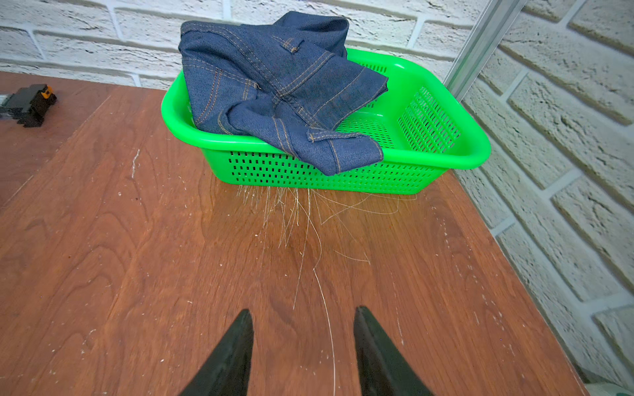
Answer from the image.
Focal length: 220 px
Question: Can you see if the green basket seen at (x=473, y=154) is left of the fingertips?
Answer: no

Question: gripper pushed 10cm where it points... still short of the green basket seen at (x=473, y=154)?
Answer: yes

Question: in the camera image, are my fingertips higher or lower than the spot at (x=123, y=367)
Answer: higher

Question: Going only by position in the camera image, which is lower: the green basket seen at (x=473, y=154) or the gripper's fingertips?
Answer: the gripper's fingertips

